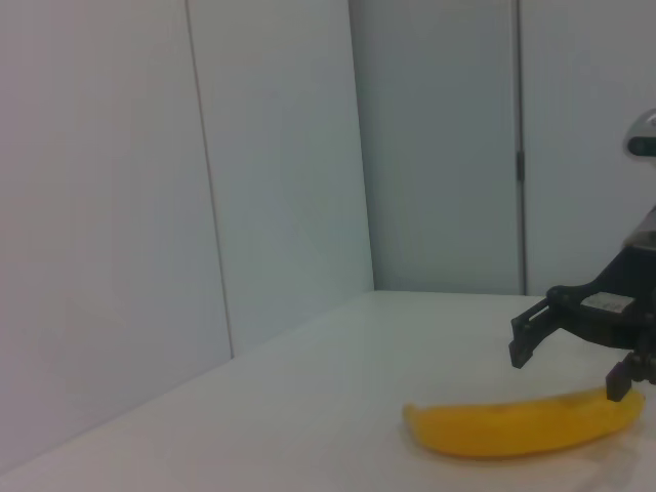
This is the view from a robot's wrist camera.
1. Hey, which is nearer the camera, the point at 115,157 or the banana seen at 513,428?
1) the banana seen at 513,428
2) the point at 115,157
1
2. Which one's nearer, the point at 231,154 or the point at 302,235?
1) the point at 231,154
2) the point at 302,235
1
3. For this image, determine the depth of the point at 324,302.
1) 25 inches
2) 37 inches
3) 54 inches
2
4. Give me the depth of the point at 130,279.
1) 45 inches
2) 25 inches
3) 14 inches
2
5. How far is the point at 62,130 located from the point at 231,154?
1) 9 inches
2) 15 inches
1
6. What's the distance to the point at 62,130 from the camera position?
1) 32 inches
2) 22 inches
2
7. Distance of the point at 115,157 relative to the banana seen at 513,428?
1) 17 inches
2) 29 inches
1
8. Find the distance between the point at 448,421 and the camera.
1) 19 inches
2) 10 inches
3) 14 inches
1
